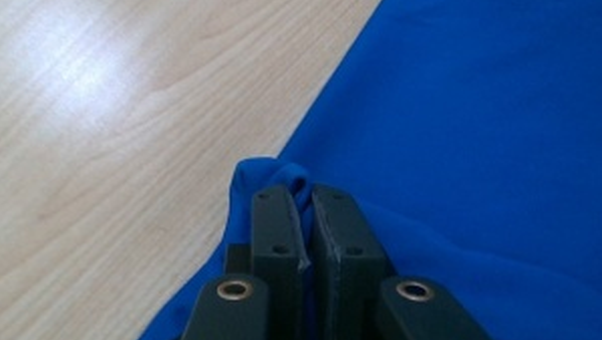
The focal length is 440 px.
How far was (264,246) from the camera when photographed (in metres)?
0.08

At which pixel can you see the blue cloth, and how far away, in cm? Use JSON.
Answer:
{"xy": [520, 125], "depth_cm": 12.0}

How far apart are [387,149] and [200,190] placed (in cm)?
6.1

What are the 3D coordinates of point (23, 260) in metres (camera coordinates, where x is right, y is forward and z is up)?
(-0.095, 0.140, -0.031)

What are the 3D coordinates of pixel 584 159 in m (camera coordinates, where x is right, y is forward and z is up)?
(0.064, 0.106, 0.002)

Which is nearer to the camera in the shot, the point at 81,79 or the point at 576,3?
the point at 576,3

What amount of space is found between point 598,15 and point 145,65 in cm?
15.4

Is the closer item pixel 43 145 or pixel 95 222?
pixel 95 222

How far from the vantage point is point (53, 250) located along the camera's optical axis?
0.458 feet

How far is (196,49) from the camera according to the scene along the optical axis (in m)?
0.17

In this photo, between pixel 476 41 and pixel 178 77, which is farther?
pixel 178 77

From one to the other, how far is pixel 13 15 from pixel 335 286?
0.741 ft

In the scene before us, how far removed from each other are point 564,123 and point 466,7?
0.06 metres

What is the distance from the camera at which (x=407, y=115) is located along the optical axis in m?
0.13

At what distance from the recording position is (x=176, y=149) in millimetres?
152

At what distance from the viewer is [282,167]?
120 millimetres

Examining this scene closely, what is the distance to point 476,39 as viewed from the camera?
14.8 cm

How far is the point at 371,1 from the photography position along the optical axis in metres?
0.17
